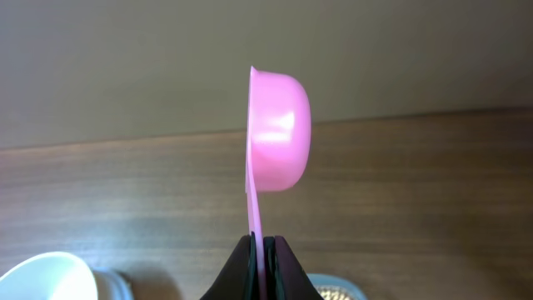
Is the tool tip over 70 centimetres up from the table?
no
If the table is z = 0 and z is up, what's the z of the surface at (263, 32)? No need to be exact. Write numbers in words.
twenty-two centimetres
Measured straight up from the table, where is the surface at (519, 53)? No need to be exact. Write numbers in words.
thirteen centimetres
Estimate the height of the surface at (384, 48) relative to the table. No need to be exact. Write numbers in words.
seventeen centimetres
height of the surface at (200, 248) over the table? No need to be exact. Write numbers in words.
zero centimetres
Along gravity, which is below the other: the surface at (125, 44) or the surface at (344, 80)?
the surface at (344, 80)
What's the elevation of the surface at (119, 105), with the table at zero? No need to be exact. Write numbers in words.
ten centimetres
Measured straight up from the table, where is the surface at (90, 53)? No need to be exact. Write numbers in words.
twenty-two centimetres
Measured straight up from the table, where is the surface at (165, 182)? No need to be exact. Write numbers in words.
zero centimetres
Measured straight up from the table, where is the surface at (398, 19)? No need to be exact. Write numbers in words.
twenty-one centimetres
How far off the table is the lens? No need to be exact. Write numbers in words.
forty-four centimetres
